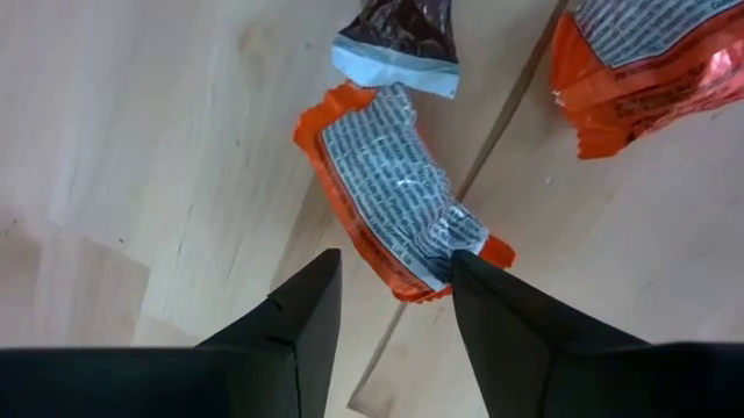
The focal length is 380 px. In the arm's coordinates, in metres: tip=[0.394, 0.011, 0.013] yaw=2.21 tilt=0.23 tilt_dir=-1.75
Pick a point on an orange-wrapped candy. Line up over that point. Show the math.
Orange-wrapped candy: at (390, 191)
Going straight down, the gripper lands at: (405, 270)
Offset right in the picture ≈ -0.003 m
Offset up in the picture ≈ 0.026 m
Picture right, in the arm's axes = (cos(yaw), sin(yaw)) = (cos(2.21), sin(2.21)) = (-0.597, 0.803)
Picture up, in the arm's axes = (-sin(yaw), cos(yaw)) = (-0.803, -0.597)
Move = offset right × picture right + offset up × picture up = -0.003 × (-0.597, 0.803) + 0.026 × (-0.803, -0.597) = (-0.019, -0.018) m
Goal = tip + move = (0.394, 0.011) + (-0.019, -0.018) = (0.375, -0.007) m
Length of the move = √((-0.019)² + (-0.018)²) = 0.026 m
Lined up to begin with (within 0.02 m)? 0.026 ≥ 0.02, so no
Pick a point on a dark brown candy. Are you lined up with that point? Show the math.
Dark brown candy: at (400, 34)
Going straight down, the gripper lands at: (405, 270)
Offset right in the picture ≈ -0.001 m
Offset up in the picture ≈ 0.062 m
Picture right, in the arm's axes = (cos(yaw), sin(yaw)) = (cos(2.21), sin(2.21)) = (-0.597, 0.803)
Picture up, in the arm's axes = (-sin(yaw), cos(yaw)) = (-0.803, -0.597)
Move = offset right × picture right + offset up × picture up = -0.001 × (-0.597, 0.803) + 0.062 × (-0.803, -0.597) = (-0.049, -0.038) m
Goal = tip + move = (0.394, 0.011) + (-0.049, -0.038) = (0.345, -0.027) m
Length of the move = √((-0.049)² + (-0.038)²) = 0.062 m
Lined up (within 0.02 m)? 0.062 ≥ 0.02, so no
